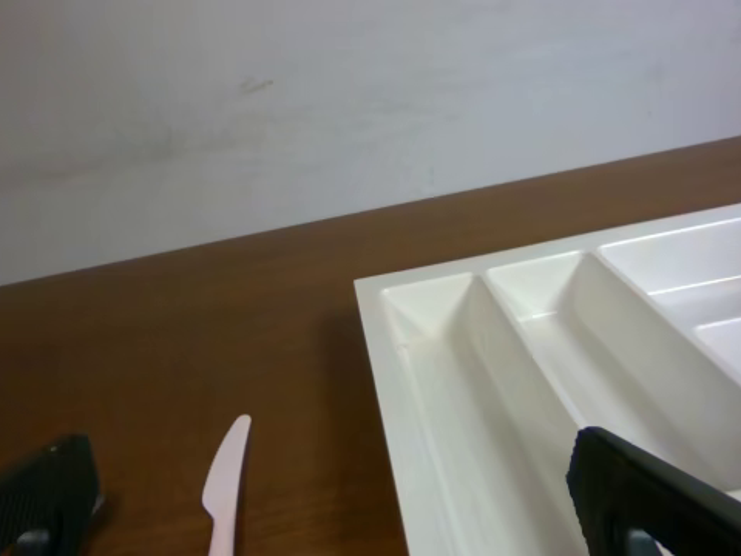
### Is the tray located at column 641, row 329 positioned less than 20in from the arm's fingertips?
yes

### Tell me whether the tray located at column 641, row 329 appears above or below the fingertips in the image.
In the image, the tray located at column 641, row 329 is above the fingertips.

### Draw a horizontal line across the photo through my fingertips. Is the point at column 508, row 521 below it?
Yes.

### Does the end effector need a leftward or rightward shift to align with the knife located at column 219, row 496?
I'm going with left.

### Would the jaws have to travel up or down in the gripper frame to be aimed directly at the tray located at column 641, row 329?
In the end effector's frame, the vertical direction toward the tray located at column 641, row 329 is down.

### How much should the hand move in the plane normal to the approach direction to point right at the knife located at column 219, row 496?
Move the gripper 2.7in to the left and 6.9in down.

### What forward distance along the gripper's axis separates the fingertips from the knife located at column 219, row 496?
Estimated 5.5in.

